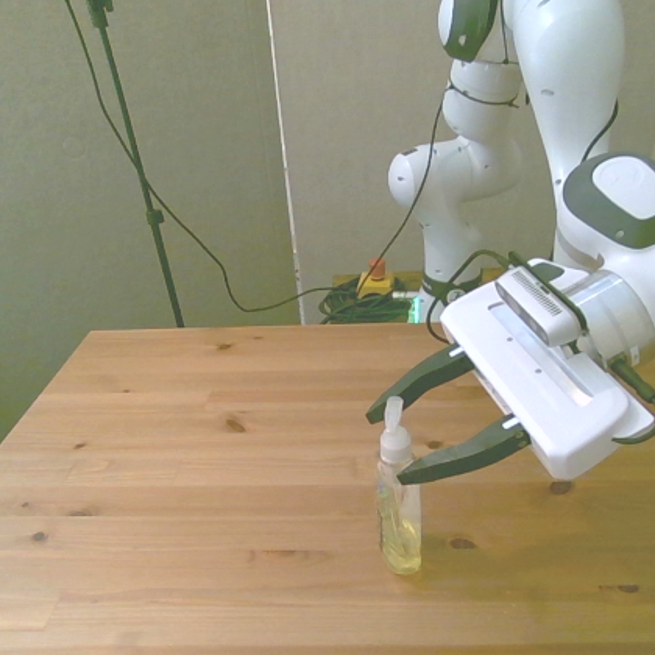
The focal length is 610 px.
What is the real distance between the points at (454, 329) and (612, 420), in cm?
16.6
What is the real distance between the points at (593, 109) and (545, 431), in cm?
38.7
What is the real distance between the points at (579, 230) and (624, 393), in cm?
15.6
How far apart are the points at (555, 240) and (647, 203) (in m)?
0.101
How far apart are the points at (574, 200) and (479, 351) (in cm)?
14.8
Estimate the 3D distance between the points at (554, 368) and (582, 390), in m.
0.031
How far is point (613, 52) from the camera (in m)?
0.609
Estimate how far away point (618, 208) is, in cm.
48.2
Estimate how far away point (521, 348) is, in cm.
49.8
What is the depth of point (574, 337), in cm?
47.6
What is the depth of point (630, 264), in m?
0.482
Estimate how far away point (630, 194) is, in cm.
48.4
